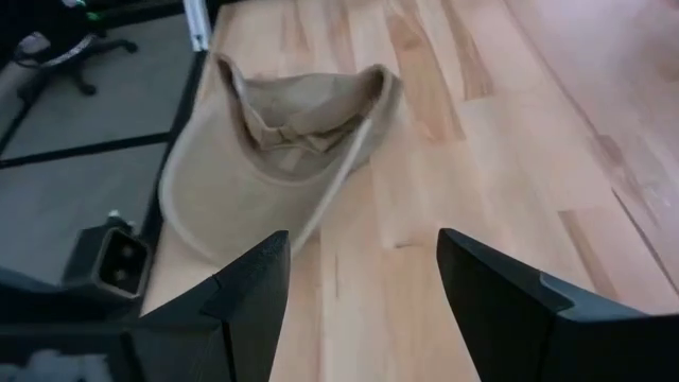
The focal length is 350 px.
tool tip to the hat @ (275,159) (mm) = 225
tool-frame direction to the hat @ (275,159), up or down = down
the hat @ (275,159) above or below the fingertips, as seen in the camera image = above
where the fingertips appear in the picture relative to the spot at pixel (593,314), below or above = above
